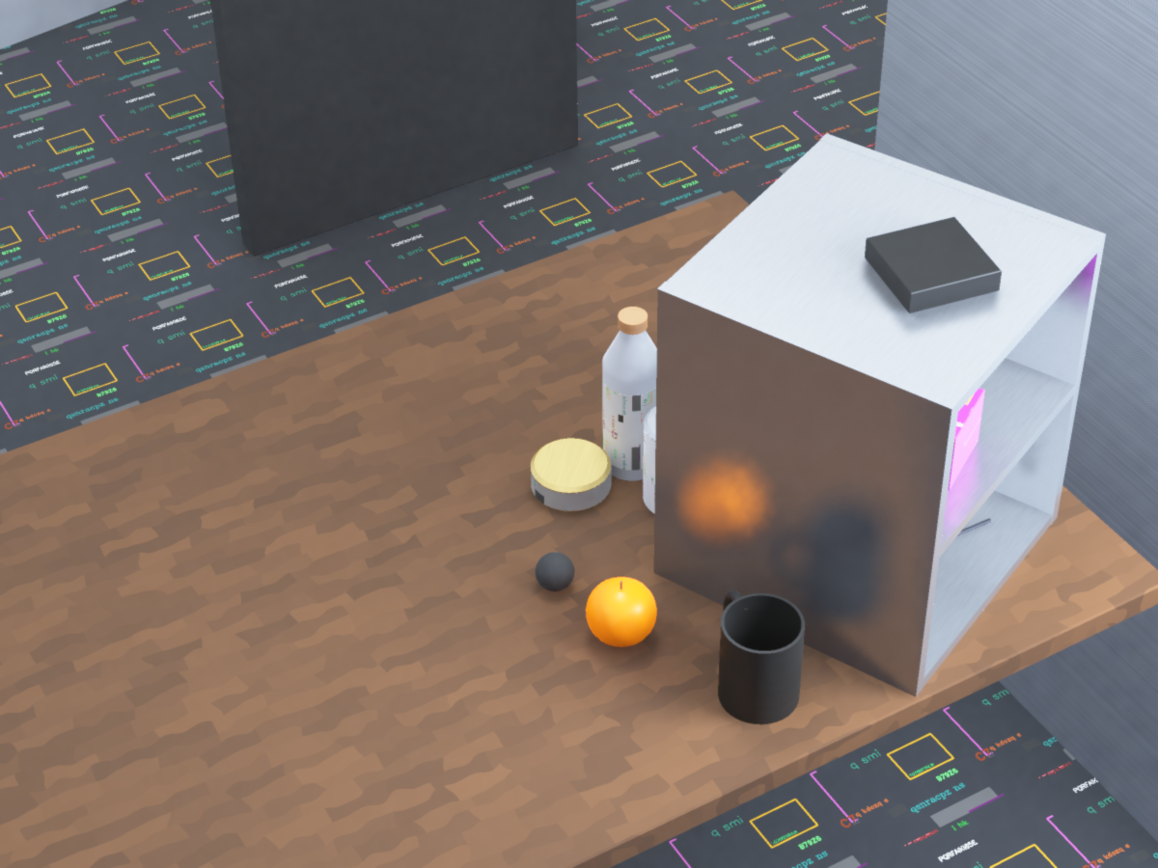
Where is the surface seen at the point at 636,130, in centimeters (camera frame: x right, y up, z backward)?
(10.4, 55.2, -417.7)

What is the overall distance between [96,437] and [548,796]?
0.713m

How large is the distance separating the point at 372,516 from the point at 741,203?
69.6 cm

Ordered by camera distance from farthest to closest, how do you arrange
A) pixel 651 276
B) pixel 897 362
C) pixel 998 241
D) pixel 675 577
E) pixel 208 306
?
pixel 208 306 > pixel 651 276 > pixel 675 577 > pixel 998 241 > pixel 897 362

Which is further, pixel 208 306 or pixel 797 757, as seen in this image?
pixel 208 306

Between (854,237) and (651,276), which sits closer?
(854,237)

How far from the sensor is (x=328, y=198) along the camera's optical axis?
12.827 feet

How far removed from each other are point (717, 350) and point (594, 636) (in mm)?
345

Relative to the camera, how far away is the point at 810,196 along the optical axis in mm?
2208

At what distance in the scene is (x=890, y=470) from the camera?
2055 mm

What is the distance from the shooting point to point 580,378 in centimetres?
257.5

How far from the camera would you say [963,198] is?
2.202m

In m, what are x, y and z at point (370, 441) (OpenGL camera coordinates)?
(-0.227, -0.008, -2.499)

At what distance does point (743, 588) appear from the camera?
2.270 meters

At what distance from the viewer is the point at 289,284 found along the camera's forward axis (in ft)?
12.604

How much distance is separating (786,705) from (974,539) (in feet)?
1.013

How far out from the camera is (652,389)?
2372mm
